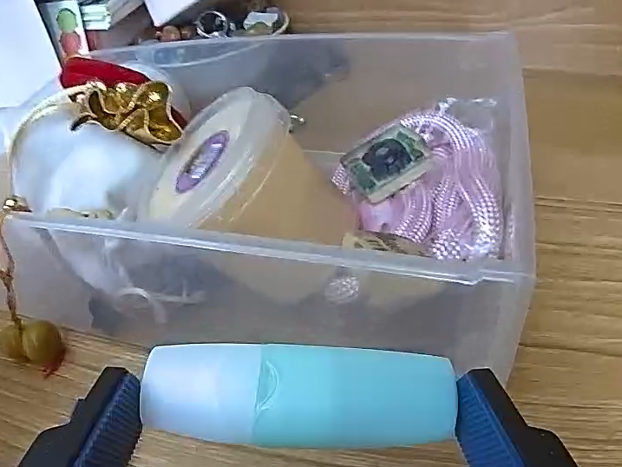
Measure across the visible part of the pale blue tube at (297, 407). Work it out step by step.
Actual size ≈ 2.3 cm
Edges: (297, 447), (299, 345)
Size in the image = √((299 - 297)² + (447 - 345)²) = 102 px
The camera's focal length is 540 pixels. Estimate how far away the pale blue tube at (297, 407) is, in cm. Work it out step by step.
Depth = focal length · actual size / size in the image = 540 · 2.3 / 102 = 12.2 cm
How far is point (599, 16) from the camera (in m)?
0.318
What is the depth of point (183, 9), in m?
0.328
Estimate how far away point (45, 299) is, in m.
0.224
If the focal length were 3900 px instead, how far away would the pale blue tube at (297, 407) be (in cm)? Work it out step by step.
Depth = focal length · actual size / size in the image = 3900 · 2.3 / 102 = 87.9 cm
